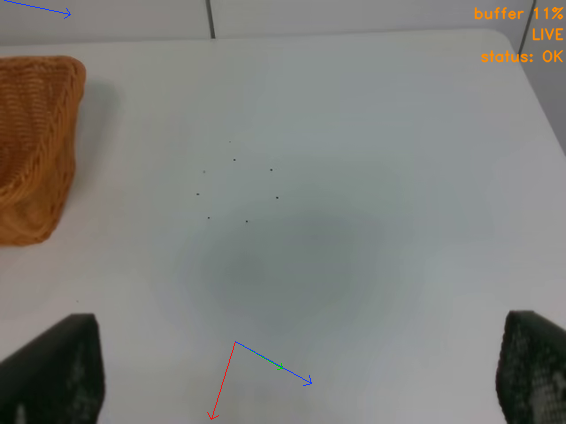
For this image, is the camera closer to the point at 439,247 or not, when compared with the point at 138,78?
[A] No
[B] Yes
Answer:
B
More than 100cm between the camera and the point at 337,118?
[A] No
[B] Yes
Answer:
A
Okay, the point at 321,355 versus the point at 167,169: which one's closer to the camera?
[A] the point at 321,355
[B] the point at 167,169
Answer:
A
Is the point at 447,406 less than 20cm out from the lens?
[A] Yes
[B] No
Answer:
B
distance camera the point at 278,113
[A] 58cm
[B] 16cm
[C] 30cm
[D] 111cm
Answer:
A
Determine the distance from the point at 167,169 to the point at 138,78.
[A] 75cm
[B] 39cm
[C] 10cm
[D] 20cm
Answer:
D
